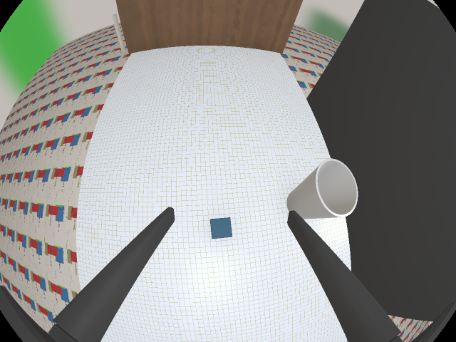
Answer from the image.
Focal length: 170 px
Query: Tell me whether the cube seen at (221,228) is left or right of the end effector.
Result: left
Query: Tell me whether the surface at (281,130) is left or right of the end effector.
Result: right
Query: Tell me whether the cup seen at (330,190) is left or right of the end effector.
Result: right
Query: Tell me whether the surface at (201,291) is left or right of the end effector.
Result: left
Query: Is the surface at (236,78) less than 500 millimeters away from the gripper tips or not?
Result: yes
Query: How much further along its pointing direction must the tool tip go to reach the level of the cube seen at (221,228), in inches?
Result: 3.5 inches
